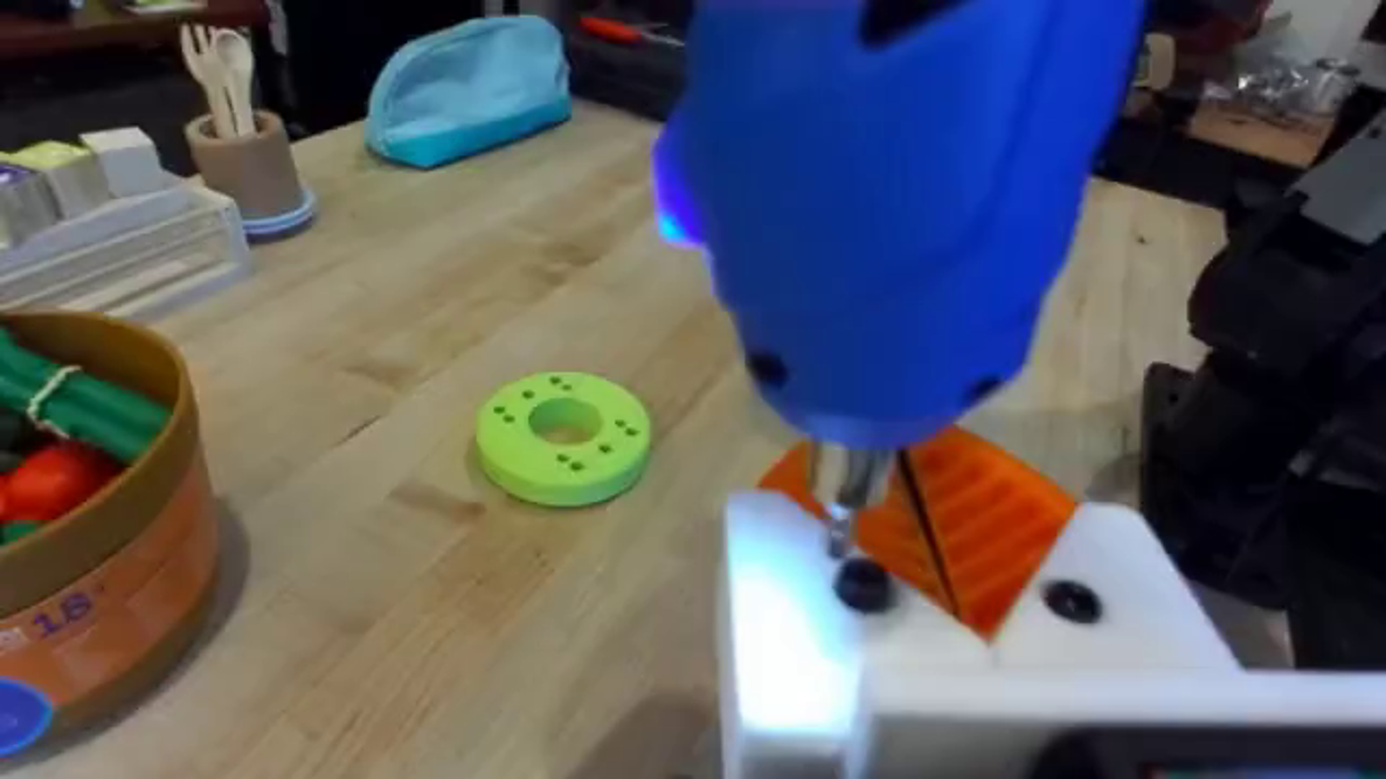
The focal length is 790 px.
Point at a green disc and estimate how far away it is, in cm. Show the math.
Position in the image: (559, 423)
Opposite edges: (477, 439), (650, 439)
Apparent size = 650 - 477 = 173 px
Physical size: about 8.5 cm
Depth = focal length * physical size / apparent size = 790 * 8.5 / 173 = 38.8 cm
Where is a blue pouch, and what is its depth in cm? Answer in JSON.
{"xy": [468, 94], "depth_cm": 68.7}
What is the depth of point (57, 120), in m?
2.087
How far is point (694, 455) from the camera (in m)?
0.423
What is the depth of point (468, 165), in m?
0.688
